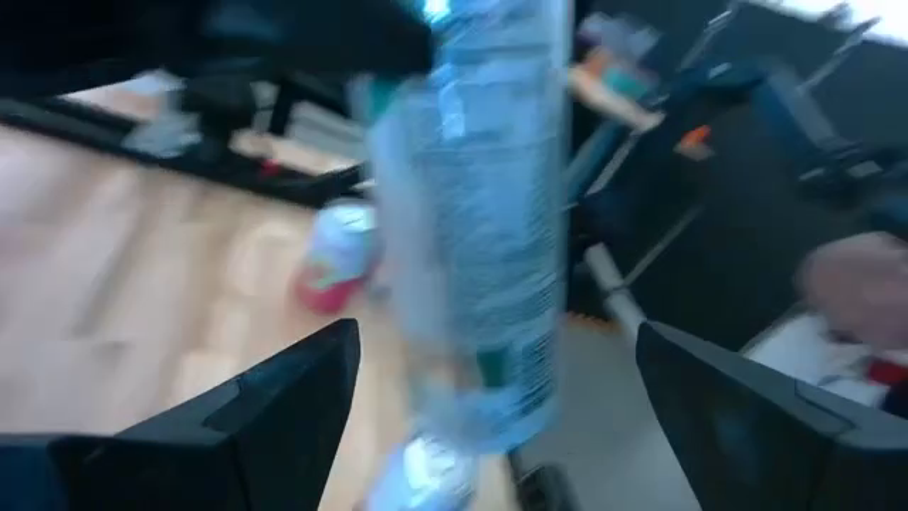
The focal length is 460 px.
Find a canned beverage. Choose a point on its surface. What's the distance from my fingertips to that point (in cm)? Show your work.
Where the fingertips would meet: pixel (500, 340), depth ≈ 11.0 cm
Canned beverage: pixel (338, 261), depth ≈ 48.1 cm
Ahead = object depth − fingertip depth = 48.1 − 11.0 = 37.1 cm
Right of the fingertips ≈ -13.5 cm
Down from the fingertips ≈ -1.8 cm
Total distance = √(ahead² + right² + down²) = √(37.1² + (-13.5)² + (-1.8)²) = 39.5 cm
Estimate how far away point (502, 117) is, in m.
0.126
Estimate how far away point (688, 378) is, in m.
0.087
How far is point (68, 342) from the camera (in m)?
0.375
